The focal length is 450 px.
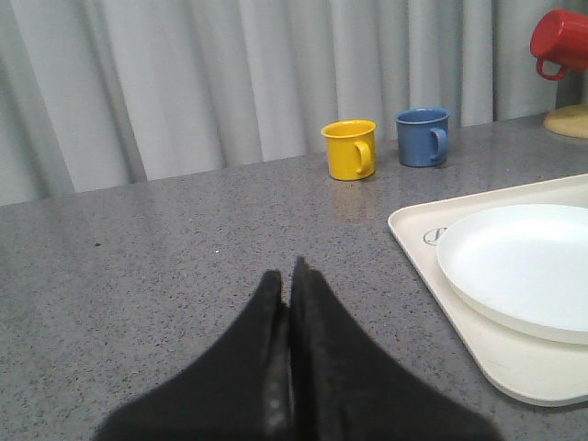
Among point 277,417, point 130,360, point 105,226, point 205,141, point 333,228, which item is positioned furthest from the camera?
point 205,141

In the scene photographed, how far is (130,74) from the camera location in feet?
2.236

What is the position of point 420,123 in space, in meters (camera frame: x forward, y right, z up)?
(0.613, 0.170, 0.104)

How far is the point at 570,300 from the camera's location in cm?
34.7

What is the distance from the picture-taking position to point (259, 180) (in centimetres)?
69.3

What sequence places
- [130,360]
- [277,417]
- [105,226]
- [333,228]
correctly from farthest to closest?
[105,226]
[333,228]
[130,360]
[277,417]

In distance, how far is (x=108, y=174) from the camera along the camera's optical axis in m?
0.750

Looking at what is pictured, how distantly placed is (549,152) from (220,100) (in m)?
0.497

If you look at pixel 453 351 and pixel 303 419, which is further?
pixel 453 351

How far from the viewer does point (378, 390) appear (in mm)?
65

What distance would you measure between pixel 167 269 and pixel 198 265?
0.112 ft

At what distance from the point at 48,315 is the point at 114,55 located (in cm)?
40.0

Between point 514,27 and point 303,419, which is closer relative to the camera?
point 303,419

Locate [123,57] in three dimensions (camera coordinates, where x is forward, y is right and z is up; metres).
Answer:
(0.671, -0.253, 0.211)

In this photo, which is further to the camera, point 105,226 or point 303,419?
point 105,226

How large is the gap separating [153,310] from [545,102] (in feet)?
2.349

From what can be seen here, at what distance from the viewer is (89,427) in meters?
0.309

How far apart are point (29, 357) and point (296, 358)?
0.379 metres

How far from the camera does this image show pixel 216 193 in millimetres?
671

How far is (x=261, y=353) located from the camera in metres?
0.078

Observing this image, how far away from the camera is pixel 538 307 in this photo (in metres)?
0.346

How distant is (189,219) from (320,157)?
0.256m

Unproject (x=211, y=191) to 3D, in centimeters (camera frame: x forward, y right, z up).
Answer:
(68.1, -12.6, 1.3)
